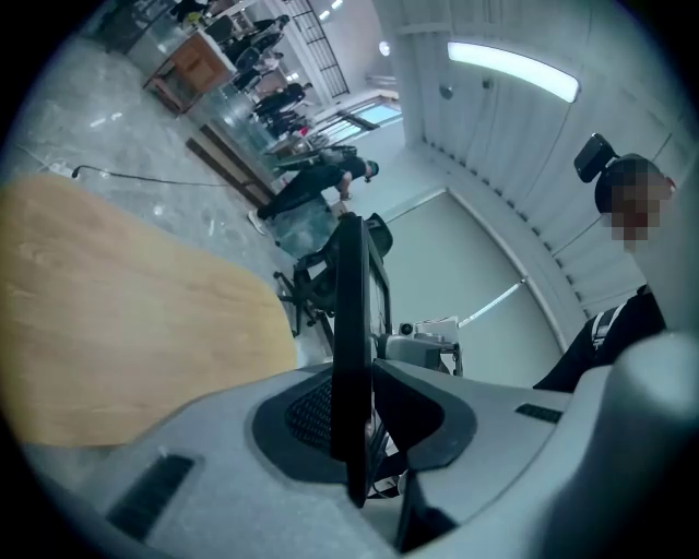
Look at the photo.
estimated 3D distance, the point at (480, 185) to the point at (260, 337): 2.94 meters
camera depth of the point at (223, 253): 1.04 meters
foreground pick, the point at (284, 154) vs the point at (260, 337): the point at (260, 337)
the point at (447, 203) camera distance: 2.17 meters
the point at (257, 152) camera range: 1.89 meters
